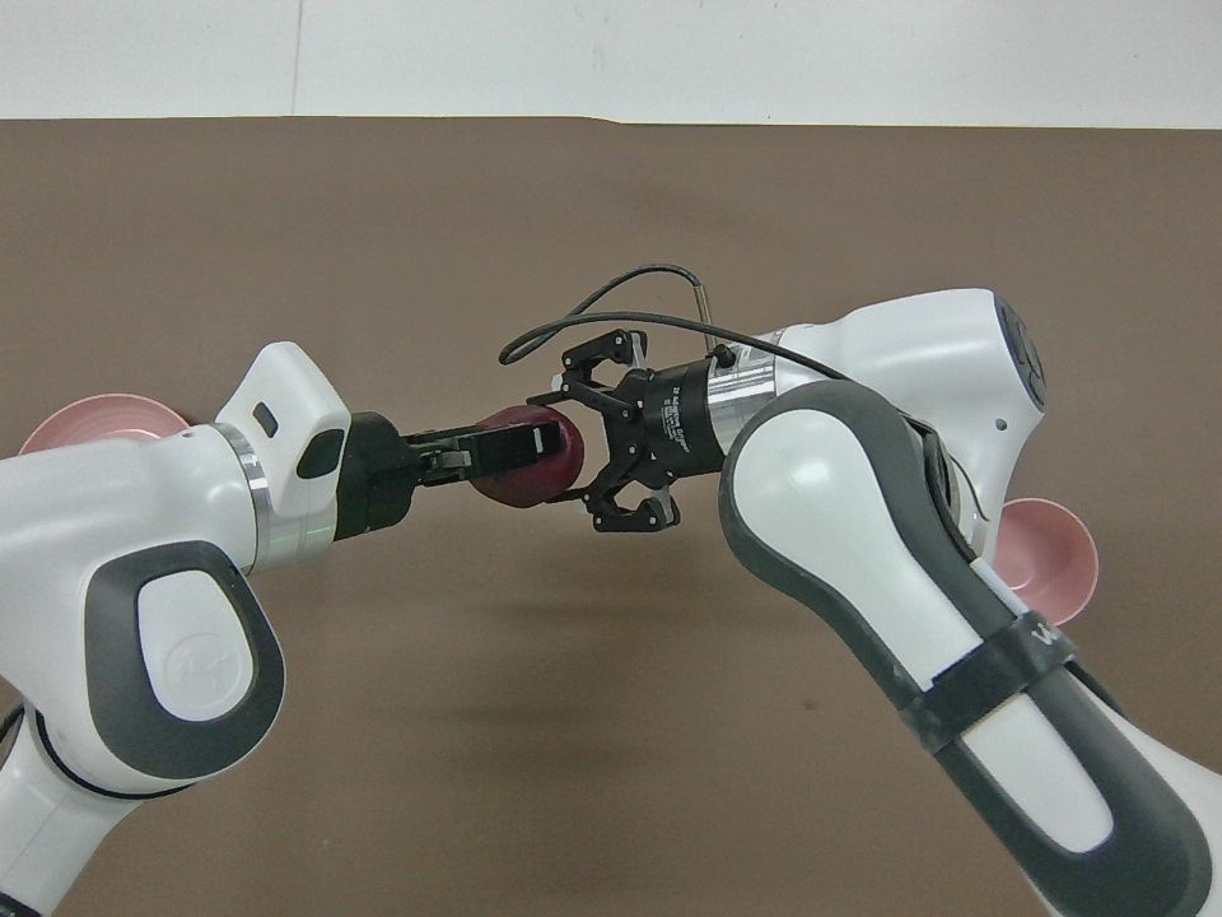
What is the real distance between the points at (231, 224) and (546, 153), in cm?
33.6
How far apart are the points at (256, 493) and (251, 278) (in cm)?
52.2
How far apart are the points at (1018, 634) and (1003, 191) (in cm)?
71.8
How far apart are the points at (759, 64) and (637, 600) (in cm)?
58.8
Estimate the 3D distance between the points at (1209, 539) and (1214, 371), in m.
0.173
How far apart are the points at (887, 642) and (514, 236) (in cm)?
68.1
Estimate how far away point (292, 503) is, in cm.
47.2
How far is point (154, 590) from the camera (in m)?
0.407
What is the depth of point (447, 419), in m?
0.884
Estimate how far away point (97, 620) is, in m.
0.395
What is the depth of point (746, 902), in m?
0.822
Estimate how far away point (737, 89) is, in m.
0.942
